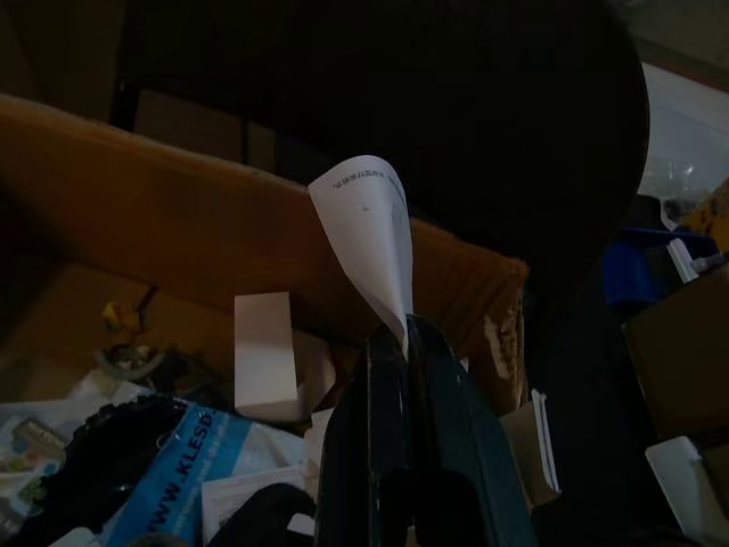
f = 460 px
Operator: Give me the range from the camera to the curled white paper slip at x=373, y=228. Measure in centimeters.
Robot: It's about 9.8 cm away.
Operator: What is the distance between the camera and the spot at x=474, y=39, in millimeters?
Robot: Depth: 280 mm.
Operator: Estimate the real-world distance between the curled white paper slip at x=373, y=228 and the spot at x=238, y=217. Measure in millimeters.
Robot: 236 mm
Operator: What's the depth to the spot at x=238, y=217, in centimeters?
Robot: Estimated at 31.5 cm.
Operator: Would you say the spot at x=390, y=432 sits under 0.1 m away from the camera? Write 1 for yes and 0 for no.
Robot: 1
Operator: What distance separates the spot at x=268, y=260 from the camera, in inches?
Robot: Maybe 13.6 in.
